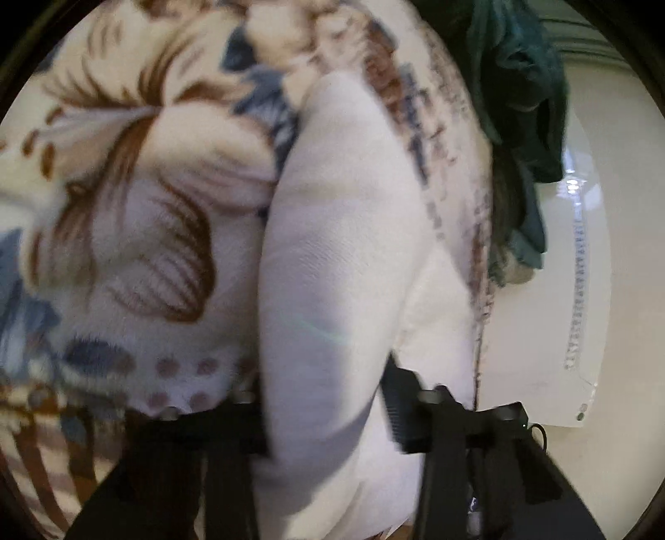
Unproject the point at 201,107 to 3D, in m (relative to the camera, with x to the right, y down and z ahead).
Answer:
(-0.059, -0.077, 0.082)

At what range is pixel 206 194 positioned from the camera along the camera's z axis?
9.5cm

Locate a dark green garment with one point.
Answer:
(523, 83)

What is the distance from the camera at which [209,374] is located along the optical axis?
0.11 metres

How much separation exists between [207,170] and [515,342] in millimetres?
879

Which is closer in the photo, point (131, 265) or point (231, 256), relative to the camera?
point (131, 265)

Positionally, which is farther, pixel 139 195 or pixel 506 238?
pixel 506 238

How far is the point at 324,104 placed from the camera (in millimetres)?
113

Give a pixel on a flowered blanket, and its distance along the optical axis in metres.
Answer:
(124,232), 0.070 metres

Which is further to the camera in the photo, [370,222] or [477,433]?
[370,222]

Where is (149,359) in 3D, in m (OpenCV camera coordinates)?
(-0.079, 0.034, 0.084)

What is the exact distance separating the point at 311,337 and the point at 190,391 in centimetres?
7.1

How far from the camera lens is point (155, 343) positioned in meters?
0.09

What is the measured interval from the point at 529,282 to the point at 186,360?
35.81 inches

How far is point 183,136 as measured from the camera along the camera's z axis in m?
0.08

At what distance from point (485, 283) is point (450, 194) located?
13.03 inches

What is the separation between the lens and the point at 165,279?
87 mm

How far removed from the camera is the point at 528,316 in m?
0.65

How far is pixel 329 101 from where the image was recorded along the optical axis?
0.11 metres
